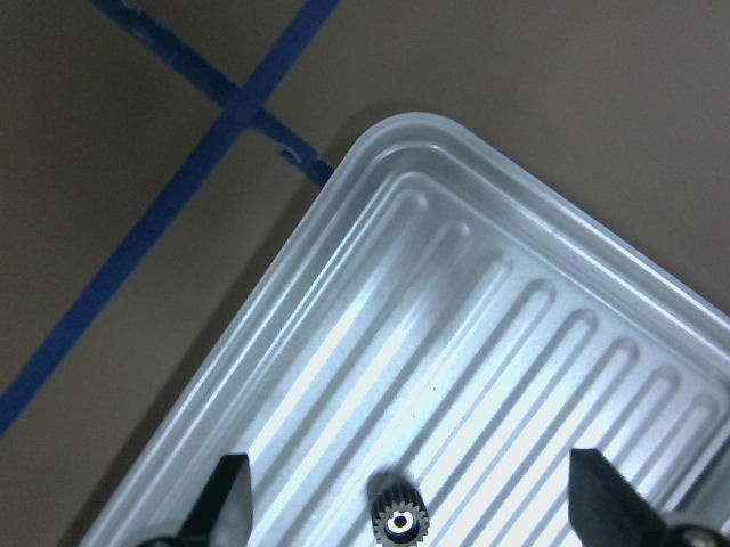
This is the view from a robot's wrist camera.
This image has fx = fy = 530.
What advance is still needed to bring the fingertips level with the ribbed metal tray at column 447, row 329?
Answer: Estimated 4.4cm.
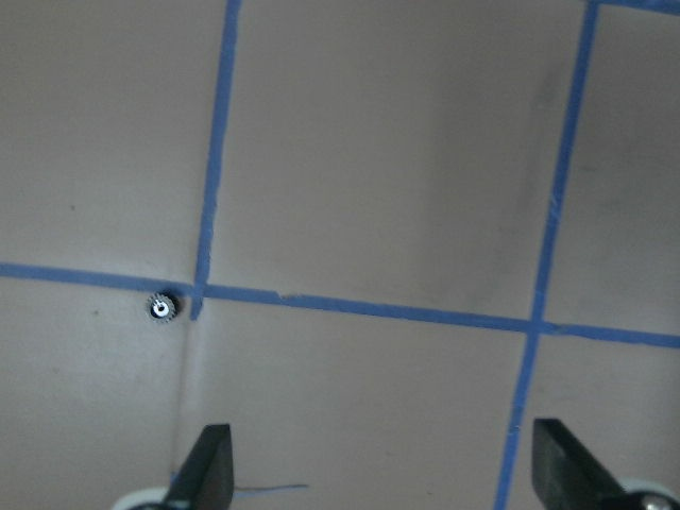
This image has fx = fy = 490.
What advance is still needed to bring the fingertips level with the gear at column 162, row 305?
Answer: Estimated 18.7cm.
